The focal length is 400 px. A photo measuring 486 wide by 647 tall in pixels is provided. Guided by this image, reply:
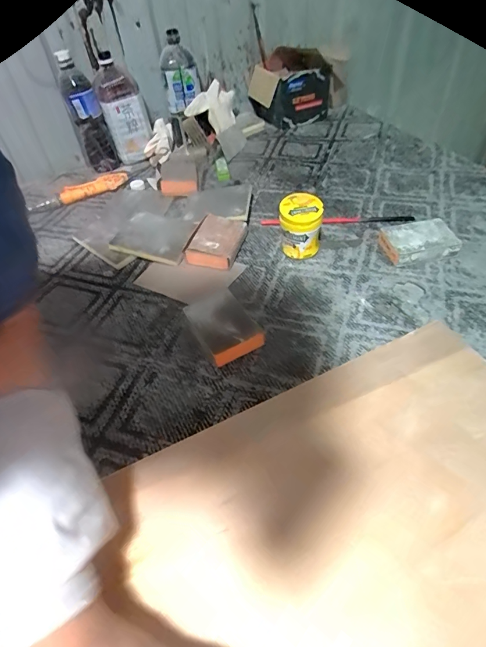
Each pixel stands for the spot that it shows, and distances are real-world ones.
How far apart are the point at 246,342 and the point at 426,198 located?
0.474 m

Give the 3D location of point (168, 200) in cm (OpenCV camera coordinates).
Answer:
(-14.7, -24.3, 77.7)

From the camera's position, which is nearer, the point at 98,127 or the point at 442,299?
the point at 442,299

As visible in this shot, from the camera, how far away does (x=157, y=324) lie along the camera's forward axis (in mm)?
548

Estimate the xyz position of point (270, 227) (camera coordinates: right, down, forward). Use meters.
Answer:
(0.048, -0.169, 0.694)

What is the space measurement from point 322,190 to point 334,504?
23.67 inches

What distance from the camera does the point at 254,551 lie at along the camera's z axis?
335mm

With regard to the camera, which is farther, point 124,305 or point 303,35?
point 303,35

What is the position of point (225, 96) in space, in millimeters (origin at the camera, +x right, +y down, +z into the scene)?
(-41, -540, 941)

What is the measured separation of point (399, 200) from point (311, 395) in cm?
50.4

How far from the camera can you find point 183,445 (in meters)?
0.402

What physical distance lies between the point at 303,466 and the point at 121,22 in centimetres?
95.0

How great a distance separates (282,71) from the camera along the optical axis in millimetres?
930

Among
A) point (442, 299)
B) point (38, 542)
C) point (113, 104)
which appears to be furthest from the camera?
point (113, 104)

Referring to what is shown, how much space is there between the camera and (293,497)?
36.0 cm

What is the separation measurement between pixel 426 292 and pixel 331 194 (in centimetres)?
32.0

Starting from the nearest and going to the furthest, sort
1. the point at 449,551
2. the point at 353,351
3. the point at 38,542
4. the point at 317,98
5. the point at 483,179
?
1. the point at 38,542
2. the point at 449,551
3. the point at 353,351
4. the point at 483,179
5. the point at 317,98

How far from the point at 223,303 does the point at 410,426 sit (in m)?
0.270

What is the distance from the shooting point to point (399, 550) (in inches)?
12.90

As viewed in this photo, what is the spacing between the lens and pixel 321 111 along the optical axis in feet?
3.283

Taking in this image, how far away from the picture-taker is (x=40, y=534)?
247mm

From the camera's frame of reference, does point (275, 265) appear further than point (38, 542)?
Yes

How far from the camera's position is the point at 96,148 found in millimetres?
875
